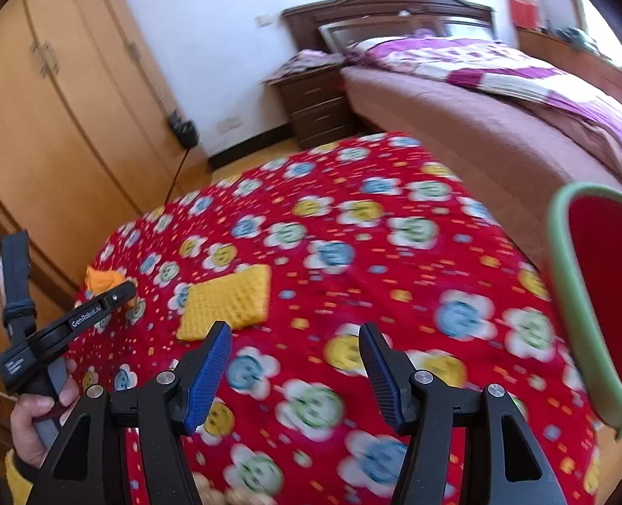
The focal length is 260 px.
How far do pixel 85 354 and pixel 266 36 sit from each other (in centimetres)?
192.0

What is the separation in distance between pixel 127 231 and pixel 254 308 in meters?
0.363

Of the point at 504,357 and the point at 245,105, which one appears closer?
the point at 504,357

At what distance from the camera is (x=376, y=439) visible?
0.111m

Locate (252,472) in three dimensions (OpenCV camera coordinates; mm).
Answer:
(-33, 131, 111)

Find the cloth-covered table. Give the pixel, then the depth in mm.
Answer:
(345,207), 244 mm

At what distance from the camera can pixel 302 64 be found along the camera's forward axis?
1287mm

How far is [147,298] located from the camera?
0.245 metres

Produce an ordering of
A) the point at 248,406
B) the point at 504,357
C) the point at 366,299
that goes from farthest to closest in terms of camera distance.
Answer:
the point at 366,299
the point at 248,406
the point at 504,357

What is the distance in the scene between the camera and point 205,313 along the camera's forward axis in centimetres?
19.2

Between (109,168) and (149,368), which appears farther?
(109,168)

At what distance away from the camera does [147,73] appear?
3.251 ft

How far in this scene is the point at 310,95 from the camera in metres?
1.364

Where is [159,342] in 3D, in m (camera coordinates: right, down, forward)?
(-0.138, 0.082, 0.199)

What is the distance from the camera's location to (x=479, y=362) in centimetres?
11.9

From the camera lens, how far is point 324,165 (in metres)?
0.315

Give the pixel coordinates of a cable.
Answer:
(177, 173)

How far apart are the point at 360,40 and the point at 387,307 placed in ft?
6.199

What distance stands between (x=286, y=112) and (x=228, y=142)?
574mm
